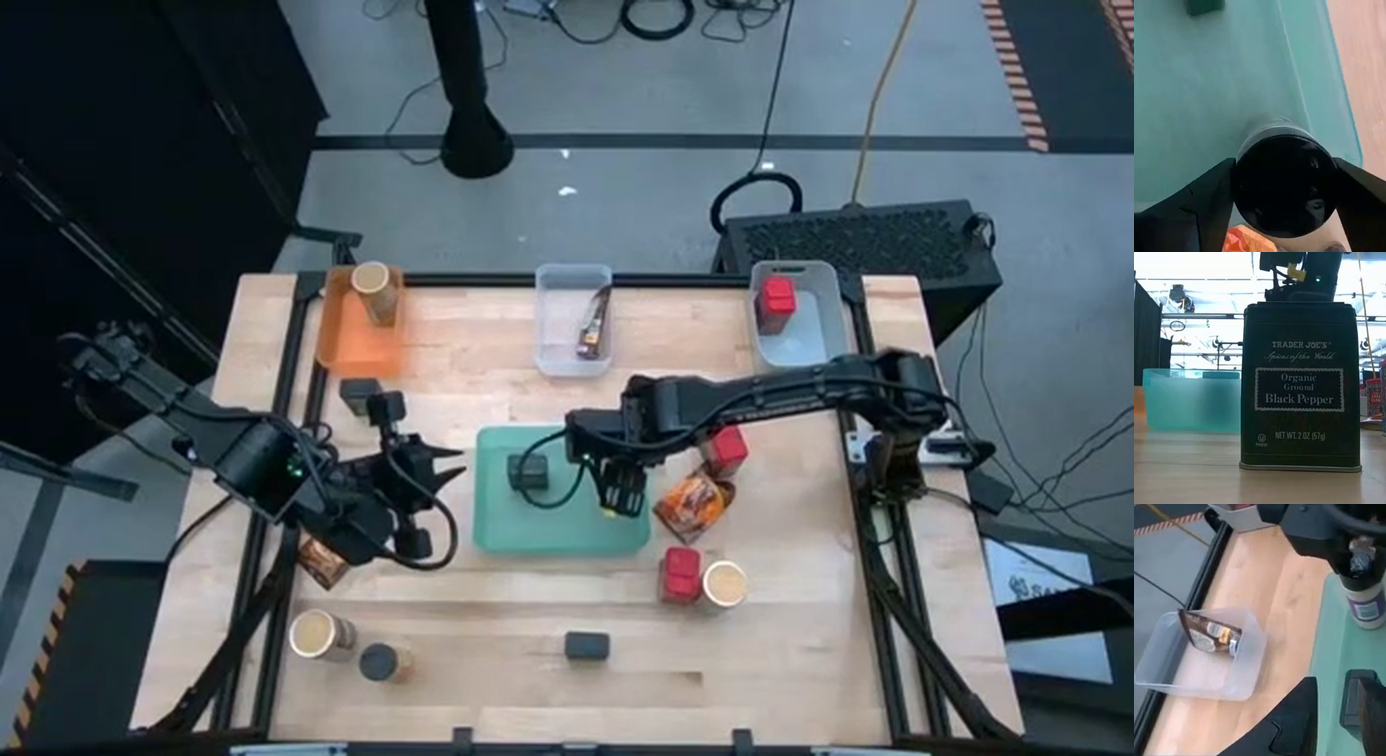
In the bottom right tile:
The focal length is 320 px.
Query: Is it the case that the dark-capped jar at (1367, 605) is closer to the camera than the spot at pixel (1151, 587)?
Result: Yes.
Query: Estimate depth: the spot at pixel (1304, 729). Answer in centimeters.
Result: About 6.9 cm.
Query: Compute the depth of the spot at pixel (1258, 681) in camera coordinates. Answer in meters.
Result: About 0.468 m.
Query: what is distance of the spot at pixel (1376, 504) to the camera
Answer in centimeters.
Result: About 25.7 cm.
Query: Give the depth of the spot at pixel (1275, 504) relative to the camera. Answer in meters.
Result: About 0.303 m.
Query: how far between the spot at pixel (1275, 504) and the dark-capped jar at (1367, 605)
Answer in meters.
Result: About 0.157 m.
